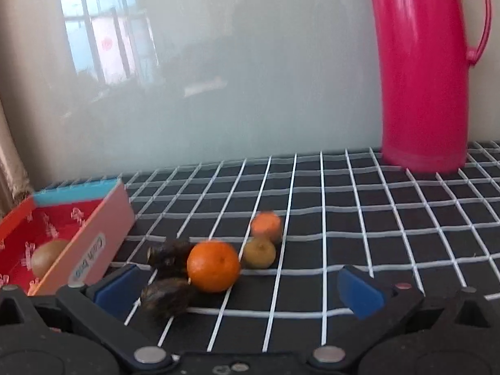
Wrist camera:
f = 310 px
**Hey, quick one: is the small brown fruit at 260,252 or the orange at 212,263 the smaller object in real life?**
small brown fruit

**which direction in depth does the dark fruit at 165,298 travel to get to the box at 31,225: farther from the camera or closer to it?**
farther

**Compared with the box at 31,225, is the orange at 212,263 farther from the camera or closer to it?**
closer

